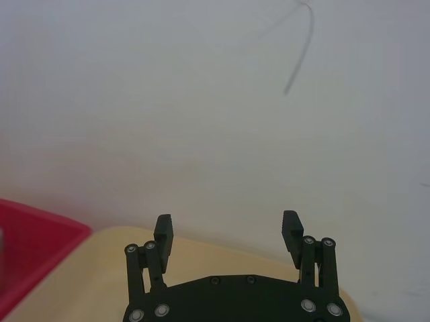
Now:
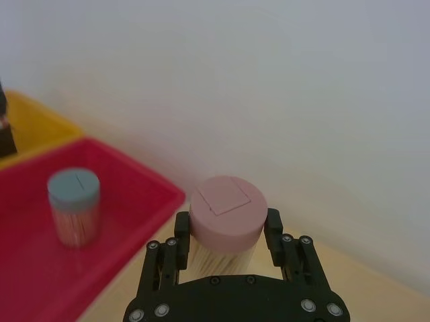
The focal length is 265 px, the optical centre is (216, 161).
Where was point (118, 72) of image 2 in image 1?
out of view
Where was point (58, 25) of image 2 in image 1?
out of view
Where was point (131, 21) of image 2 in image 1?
out of view
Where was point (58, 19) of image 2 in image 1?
out of view
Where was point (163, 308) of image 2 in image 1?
on the gripper
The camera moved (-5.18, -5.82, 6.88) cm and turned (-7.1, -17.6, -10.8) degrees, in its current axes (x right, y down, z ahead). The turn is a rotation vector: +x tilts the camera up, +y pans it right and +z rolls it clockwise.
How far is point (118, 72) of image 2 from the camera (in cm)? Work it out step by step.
Same point in image 1: out of view, so can't triangulate
Depth: about 45.1 cm
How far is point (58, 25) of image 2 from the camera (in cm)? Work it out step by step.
Same point in image 1: out of view, so can't triangulate
Depth: about 45.9 cm
